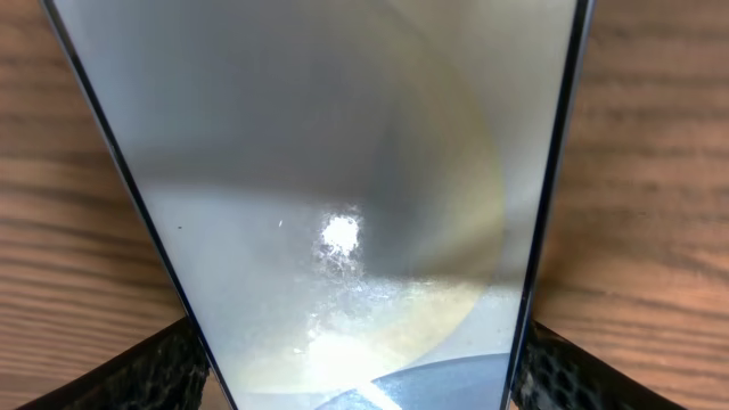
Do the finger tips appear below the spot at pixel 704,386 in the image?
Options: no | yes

no

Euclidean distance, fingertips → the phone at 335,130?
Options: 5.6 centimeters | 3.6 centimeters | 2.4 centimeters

5.6 centimeters

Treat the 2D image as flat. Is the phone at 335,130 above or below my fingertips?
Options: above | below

above

